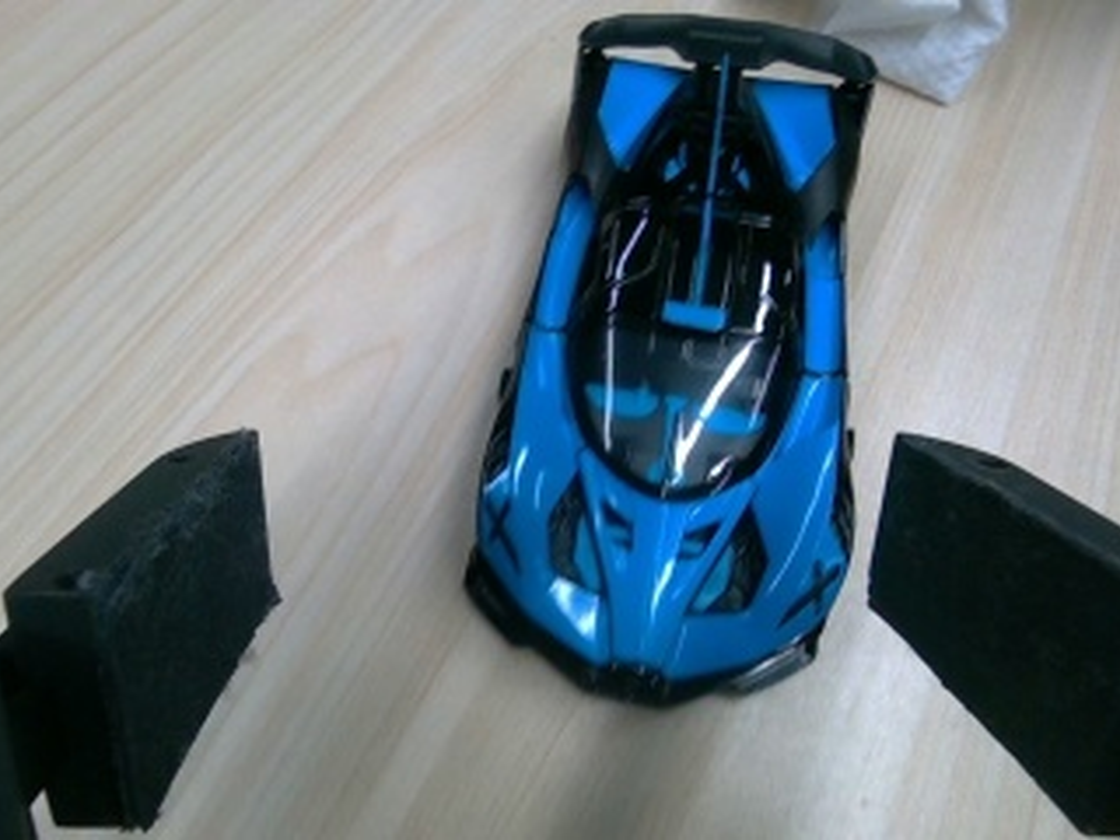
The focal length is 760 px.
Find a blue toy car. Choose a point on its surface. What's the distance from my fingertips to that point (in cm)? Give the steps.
Where the fingertips would meet: pixel (568, 470), depth ≈ 11.4 cm
Blue toy car: pixel (659, 558), depth ≈ 13.4 cm
Ahead = object depth - fingertip depth = 13.4 - 11.4 = 2.0 cm
Right of the fingertips ≈ 1.8 cm
Down from the fingertips ≈ 1.7 cm
Distance = sqrt(ahead^2 + right^2 + down^2) = sqrt(2.0^2 + 1.8^2 + 1.7^2) = 3.2 cm
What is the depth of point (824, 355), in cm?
14.7
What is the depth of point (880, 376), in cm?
17.2
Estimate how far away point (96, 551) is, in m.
0.067
